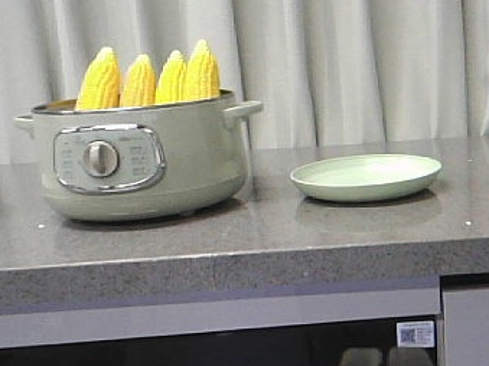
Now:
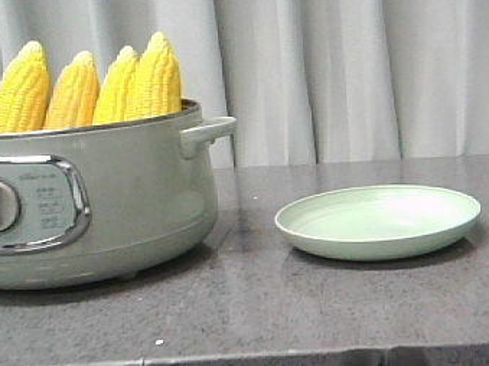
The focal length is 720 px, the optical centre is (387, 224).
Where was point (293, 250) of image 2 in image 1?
[305, 197]
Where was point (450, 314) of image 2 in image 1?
[415, 228]
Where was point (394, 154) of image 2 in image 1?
[380, 138]
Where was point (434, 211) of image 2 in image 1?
[408, 169]
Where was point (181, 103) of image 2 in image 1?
[219, 91]
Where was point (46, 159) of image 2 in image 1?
[134, 126]
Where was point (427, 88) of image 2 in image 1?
[406, 85]
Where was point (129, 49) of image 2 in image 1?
[177, 53]
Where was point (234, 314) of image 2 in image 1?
[267, 232]
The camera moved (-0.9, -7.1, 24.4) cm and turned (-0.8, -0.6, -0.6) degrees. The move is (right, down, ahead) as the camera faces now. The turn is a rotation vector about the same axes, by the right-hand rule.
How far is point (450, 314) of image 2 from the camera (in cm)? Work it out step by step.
In image 1: (415, 228)
Lens distortion: small
With the camera's turn undone = (415, 228) rotated by (0.8, 0.6, 0.6) degrees = (423, 218)
Disparity in y = 218 − 314 = -96 px
Pixels from centre = 218 − 224 = -6 px
Depth = (focal length × move down − pixels from centre × move ahead) / disparity = (720 × (-7.1) − (-6) × 24.4) / (-96) = (-5112 − (-146.4)) / (-96) = -4965.6 / (-96) = 51.7 cm
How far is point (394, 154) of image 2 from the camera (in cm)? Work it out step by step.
In image 1: (380, 138)
Lens distortion: small
With the camera's turn undone = (380, 138) rotated by (0.8, 0.6, 0.6) degrees = (388, 128)
Disparity in y = 128 − 154 = -26 px
Pixels from centre = 128 − 224 = -96 px
Depth = (focal length × move down − pixels from centre × move ahead) / disparity = (720 × (-7.1) − (-96) × 24.4) / (-26) = (-5112 − (-2342.4)) / (-26) = -2769.6 / (-26) = 106.5 cm
